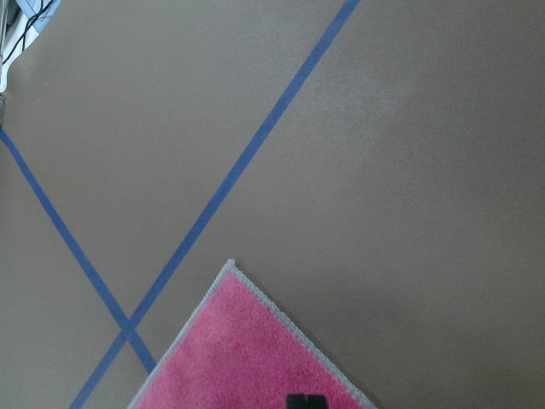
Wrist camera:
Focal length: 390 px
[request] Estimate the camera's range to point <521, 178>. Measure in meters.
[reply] 0.196 m
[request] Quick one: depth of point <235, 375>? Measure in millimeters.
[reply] 244 mm
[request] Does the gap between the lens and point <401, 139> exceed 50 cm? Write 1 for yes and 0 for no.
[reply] 0
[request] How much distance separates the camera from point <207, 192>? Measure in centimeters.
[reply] 29.7 cm
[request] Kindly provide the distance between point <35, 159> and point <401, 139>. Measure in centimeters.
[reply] 39.6 cm
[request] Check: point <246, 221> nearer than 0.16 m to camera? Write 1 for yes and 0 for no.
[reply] 0
